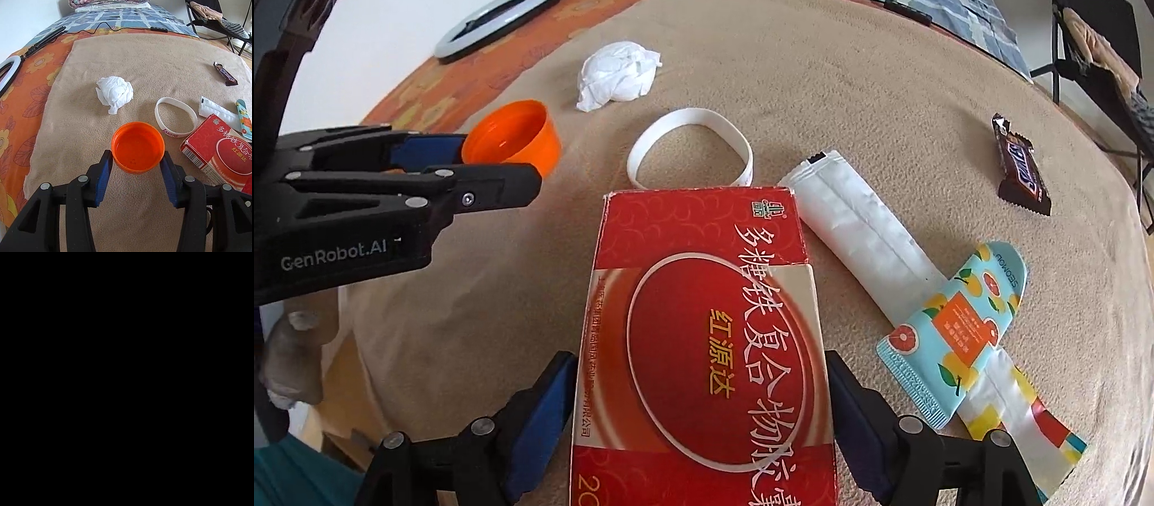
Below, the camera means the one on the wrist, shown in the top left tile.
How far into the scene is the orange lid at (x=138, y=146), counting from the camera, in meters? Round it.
0.11 meters.

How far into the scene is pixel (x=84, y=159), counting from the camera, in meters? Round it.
0.15 meters.

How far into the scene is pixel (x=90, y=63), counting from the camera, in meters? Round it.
0.25 meters.

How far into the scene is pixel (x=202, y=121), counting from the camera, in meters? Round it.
0.18 meters.

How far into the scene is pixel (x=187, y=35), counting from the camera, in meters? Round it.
0.40 meters.

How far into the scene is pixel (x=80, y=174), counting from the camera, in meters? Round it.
0.14 meters.

